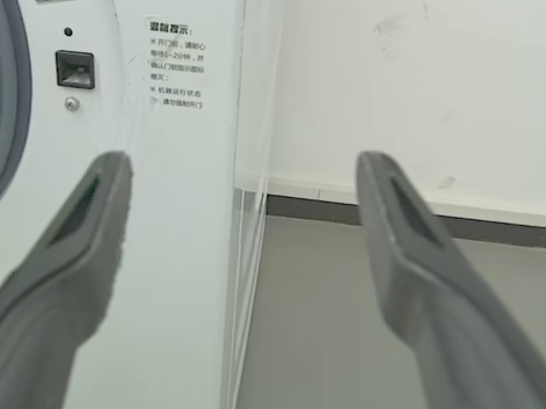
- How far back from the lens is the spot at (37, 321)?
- Close to 7.6 cm.
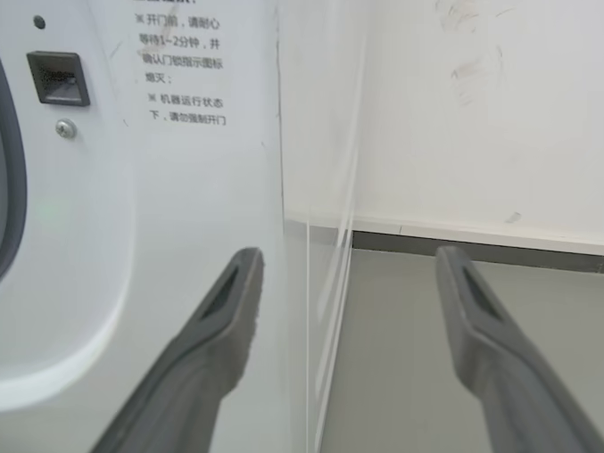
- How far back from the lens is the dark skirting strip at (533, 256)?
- Close to 83.2 cm.
